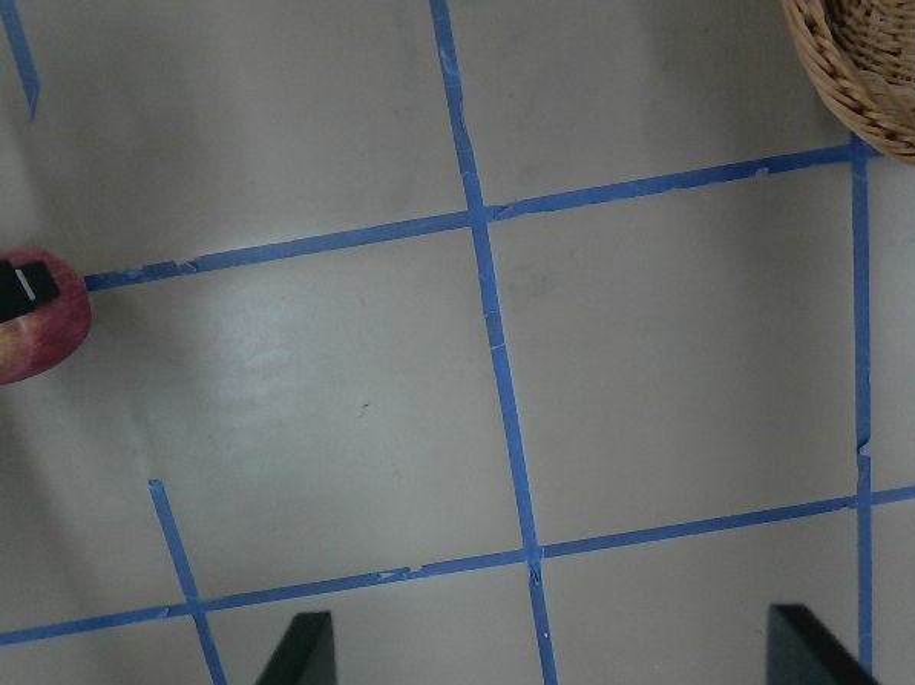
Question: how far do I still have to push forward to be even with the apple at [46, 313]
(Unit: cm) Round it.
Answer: 22

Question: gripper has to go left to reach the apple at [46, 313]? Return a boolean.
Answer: true

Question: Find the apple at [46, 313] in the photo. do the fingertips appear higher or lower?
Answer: lower

